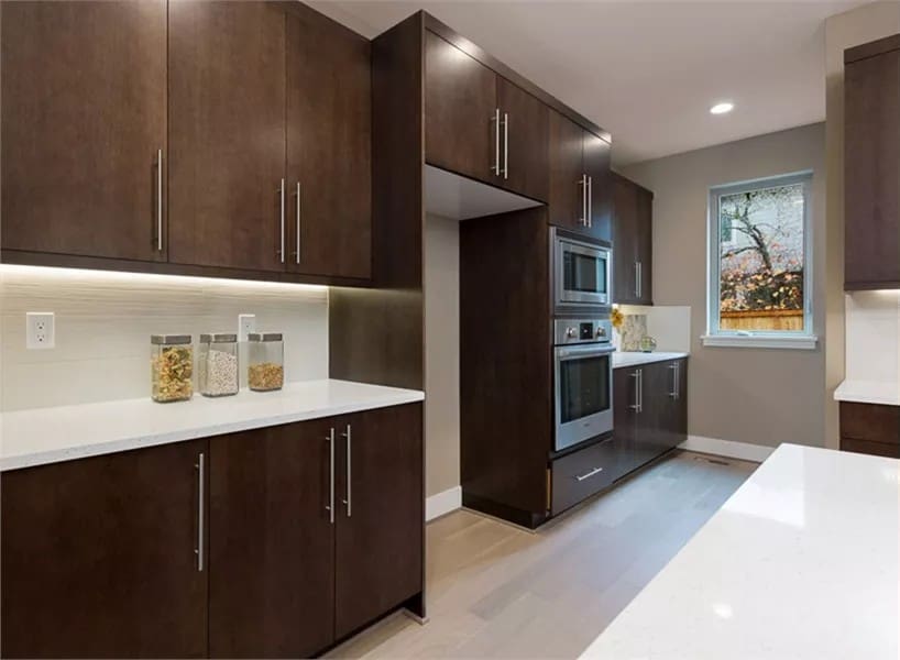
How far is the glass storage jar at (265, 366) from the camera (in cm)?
199.0
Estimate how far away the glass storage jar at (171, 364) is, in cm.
168.6
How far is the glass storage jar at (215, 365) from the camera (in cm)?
183.0
